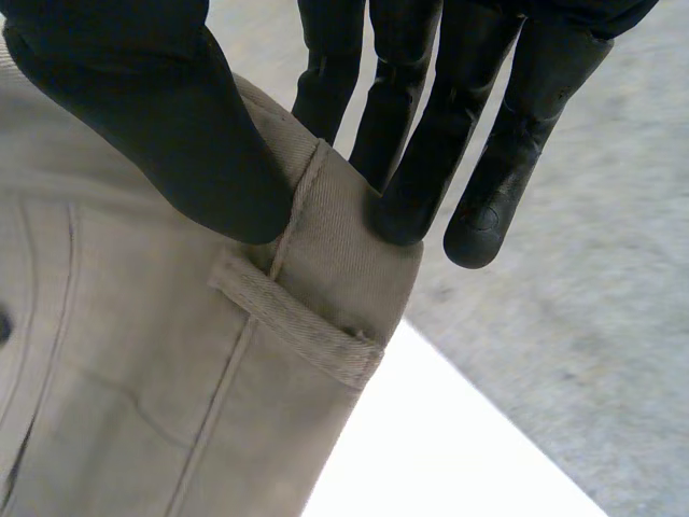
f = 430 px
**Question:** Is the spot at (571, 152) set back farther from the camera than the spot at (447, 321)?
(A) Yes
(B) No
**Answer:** (B)

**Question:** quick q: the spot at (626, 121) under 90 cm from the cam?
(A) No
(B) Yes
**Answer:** (B)

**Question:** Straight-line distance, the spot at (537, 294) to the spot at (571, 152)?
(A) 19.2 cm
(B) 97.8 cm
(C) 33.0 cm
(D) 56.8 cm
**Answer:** (A)

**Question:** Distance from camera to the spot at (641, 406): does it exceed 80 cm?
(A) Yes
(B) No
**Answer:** (B)

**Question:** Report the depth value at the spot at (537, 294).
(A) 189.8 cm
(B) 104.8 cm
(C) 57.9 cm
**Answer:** (C)

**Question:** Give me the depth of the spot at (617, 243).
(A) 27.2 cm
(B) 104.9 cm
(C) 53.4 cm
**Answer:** (C)

